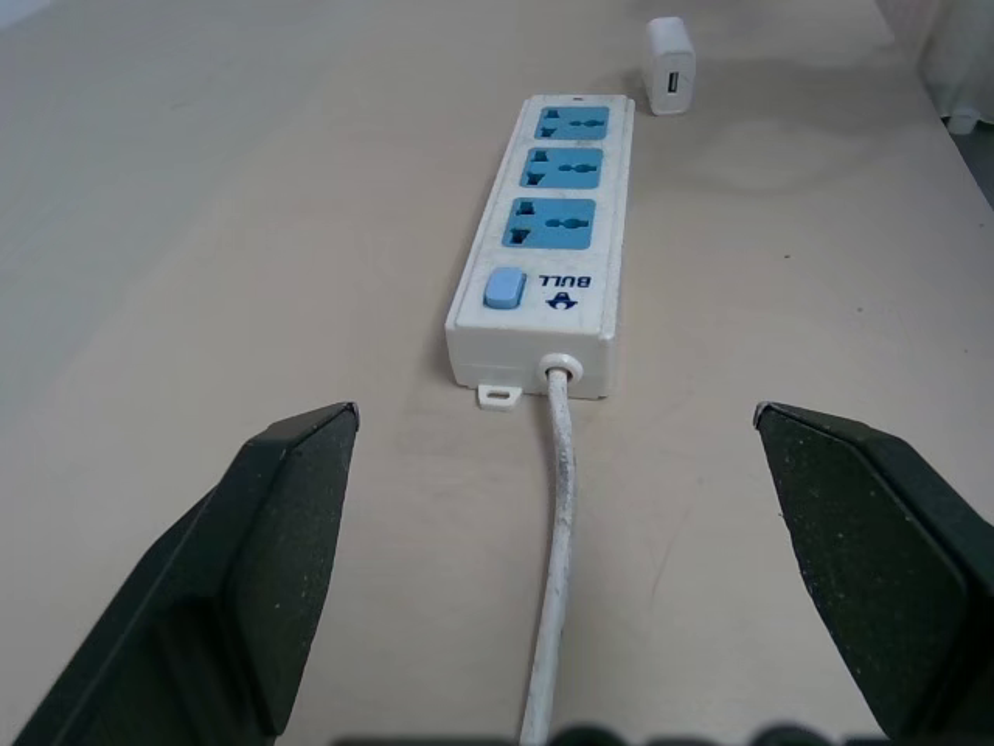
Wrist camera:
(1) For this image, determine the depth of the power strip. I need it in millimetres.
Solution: Approx. 202 mm
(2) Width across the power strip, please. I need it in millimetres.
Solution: Approx. 55 mm
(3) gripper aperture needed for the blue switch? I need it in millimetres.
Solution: Approx. 13 mm
